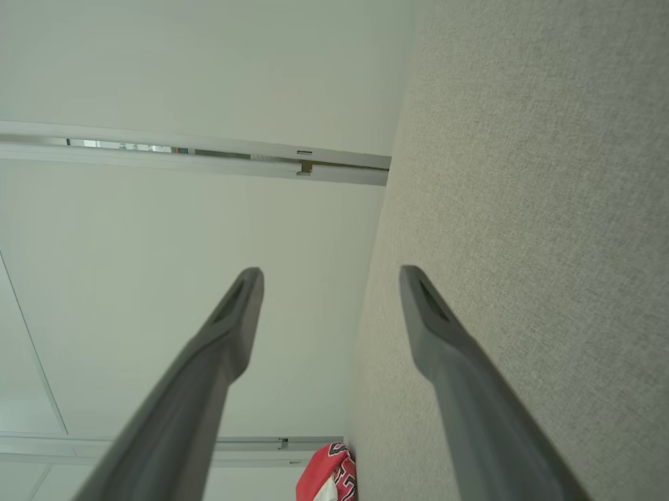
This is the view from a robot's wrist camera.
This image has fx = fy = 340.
From the viewpoint of this photo, the red garment at pixel column 330, row 476 is 60.3 centimetres away.
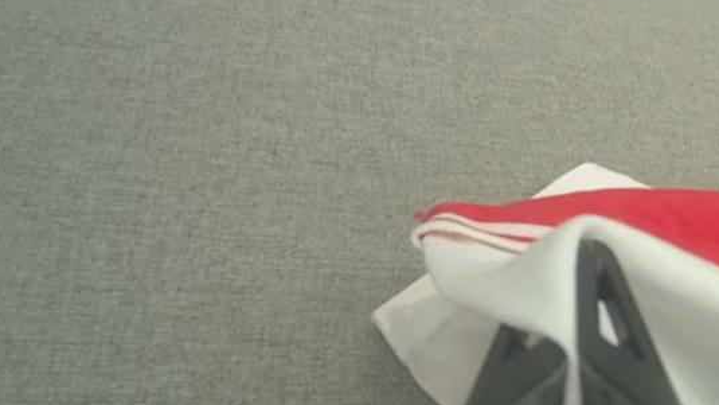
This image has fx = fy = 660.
From the viewpoint of this photo, the spot at column 20, row 225 is 21.8 centimetres away.
